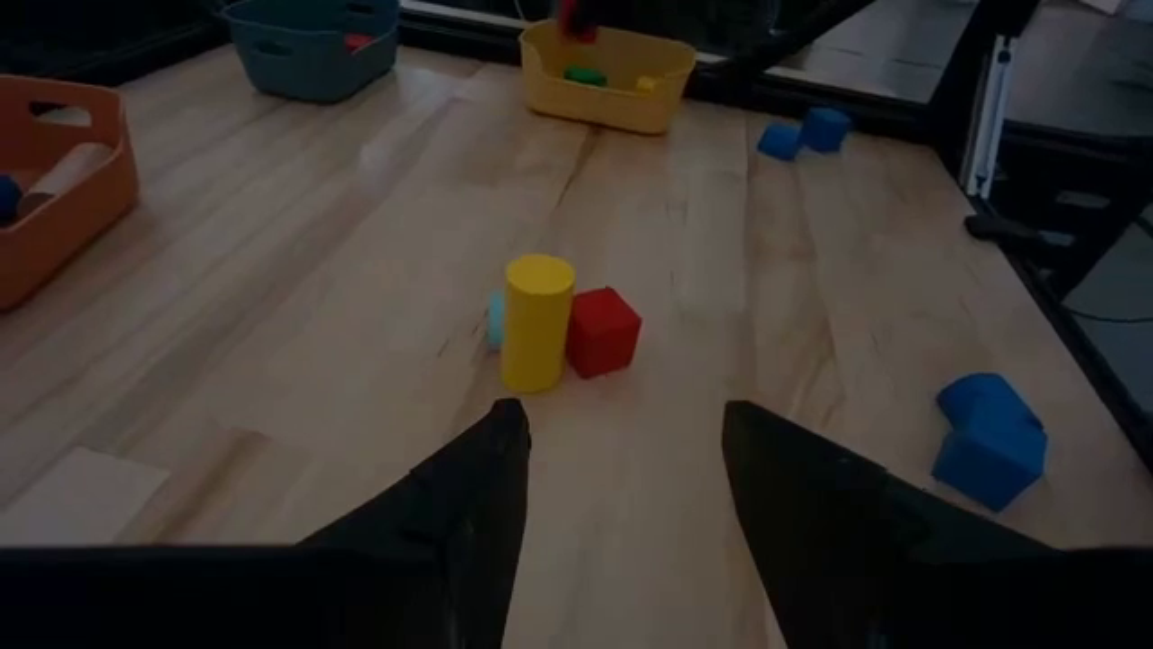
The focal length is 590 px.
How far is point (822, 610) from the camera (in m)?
0.07
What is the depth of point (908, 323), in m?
0.35
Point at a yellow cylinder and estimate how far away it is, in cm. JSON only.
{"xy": [537, 319], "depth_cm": 24.4}
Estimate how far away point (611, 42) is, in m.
0.56
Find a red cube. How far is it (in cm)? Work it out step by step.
Pixel: (604, 332)
Edge pixels: (603, 289), (603, 374)
Size in the image = 374 - 289 = 85 px
Real size ≈ 4.1 cm
Distance from the camera = focal length · real size / size in the image = 590 · 4.1 / 85 = 28.5 cm
